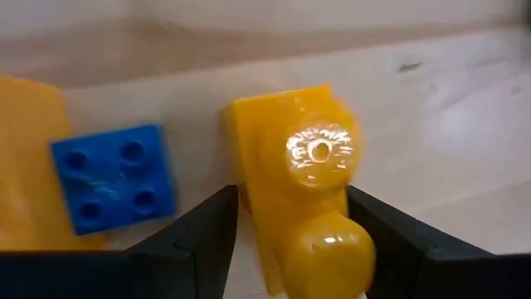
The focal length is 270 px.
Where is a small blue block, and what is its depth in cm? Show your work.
Pixel: (112, 179)
Edges: (105, 132), (126, 226)
Span in pixels = √((126 − 105)² + (226 − 132)²) = 96 px
True span ≈ 3.1 cm
Distance = focal length × true span / span in pixels = 270 × 3.1 / 96 = 8.7 cm
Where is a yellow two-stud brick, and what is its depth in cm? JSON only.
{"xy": [289, 183], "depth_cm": 7.3}
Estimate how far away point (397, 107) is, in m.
0.13
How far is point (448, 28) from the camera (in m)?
0.13
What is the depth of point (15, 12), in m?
0.09
